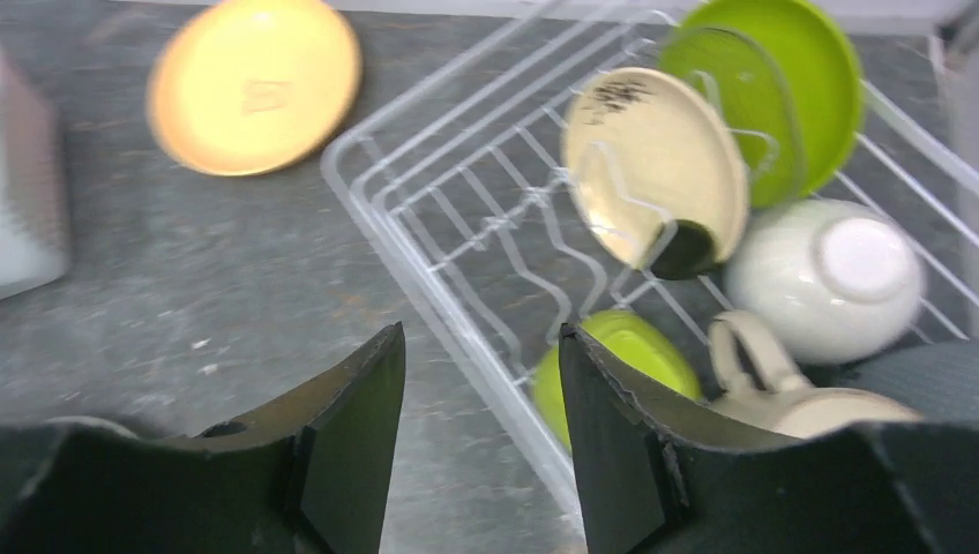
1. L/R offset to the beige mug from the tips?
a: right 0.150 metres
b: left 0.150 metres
a
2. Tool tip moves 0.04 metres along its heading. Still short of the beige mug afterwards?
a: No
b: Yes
a
